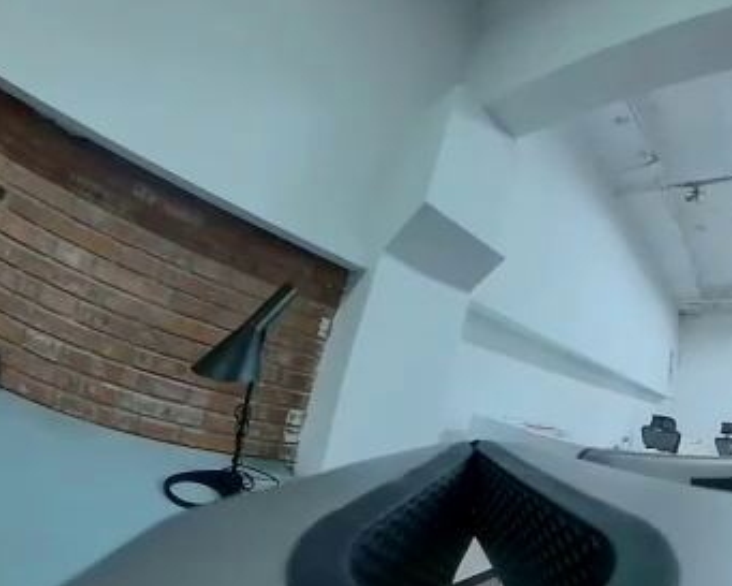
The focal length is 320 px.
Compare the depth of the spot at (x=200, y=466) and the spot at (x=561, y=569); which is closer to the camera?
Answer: The spot at (x=561, y=569)
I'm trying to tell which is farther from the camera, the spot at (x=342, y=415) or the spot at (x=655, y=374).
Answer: The spot at (x=655, y=374)
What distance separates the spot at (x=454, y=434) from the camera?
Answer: 52.4 in
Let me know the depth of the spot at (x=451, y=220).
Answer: 36.8 in
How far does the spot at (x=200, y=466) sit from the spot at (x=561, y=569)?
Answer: 37.6 in
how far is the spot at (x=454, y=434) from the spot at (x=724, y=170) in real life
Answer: 118.7 in
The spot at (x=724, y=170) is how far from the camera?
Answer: 58.5 in
